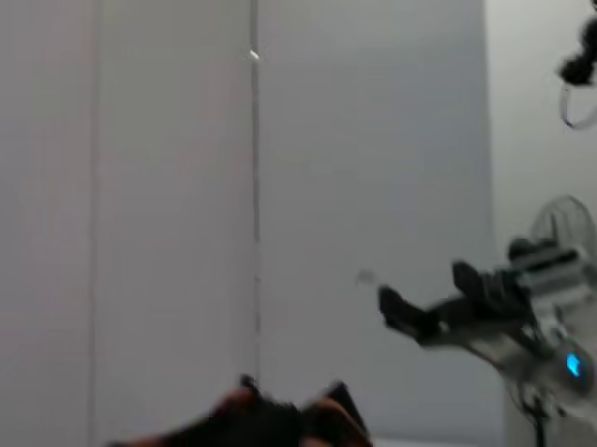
Checking: how far is point column 199, row 20 from my camera right now? Give it in mm. 797 mm or so.
Which is nearest the camera out of point column 173, row 243 and point column 271, row 115? Point column 173, row 243, by the look of it.
Tell me: point column 443, row 184 or point column 586, row 108, which is nearer the camera? The nearer one is point column 443, row 184.
From the camera, how far is point column 441, row 42? Give it in mm. 881 mm, roughly.
Not the pixel distance, the real one: how far is point column 304, row 340 from point column 441, row 42? Give it in mm. About 516 mm.
What's the camera depth reading for point column 304, row 340? Give it in mm. Depth: 924 mm.
Measure how far point column 586, row 108 and point column 173, row 243 are from each other. Give it in mm. Close to 1702 mm.
How much distance lies between point column 271, row 115 and point column 443, row 184, point to point? Give it in mm. Looks like 297 mm.
